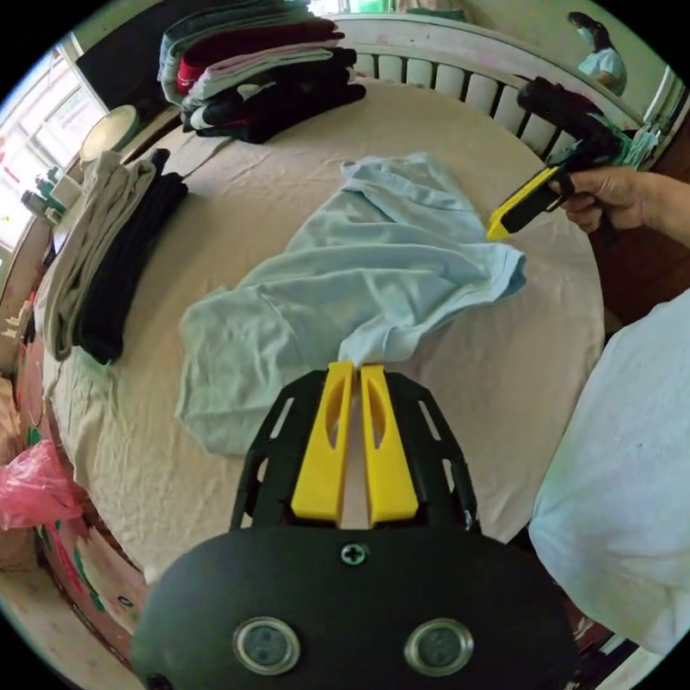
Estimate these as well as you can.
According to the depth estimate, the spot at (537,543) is 15 cm from the camera.
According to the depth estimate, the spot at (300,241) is 28 cm from the camera.
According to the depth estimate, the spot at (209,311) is 27 cm from the camera.
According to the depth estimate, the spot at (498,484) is 19 cm from the camera.
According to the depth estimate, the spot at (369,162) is 31 cm from the camera.
